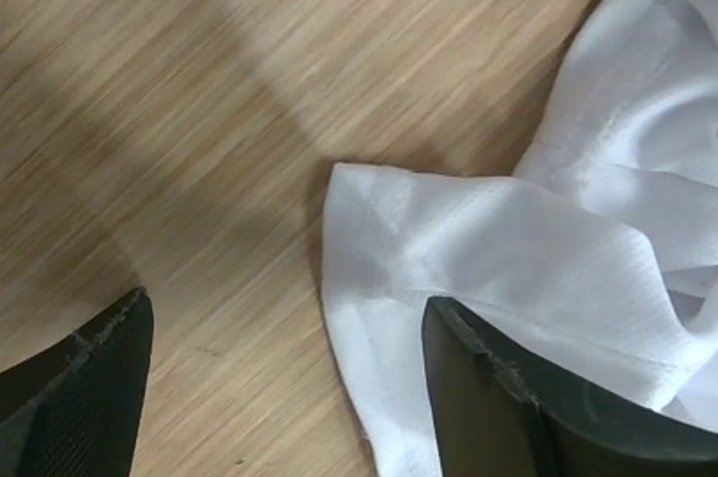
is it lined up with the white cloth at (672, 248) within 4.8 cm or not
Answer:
no
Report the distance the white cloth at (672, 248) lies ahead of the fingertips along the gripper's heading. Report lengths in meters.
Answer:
0.014
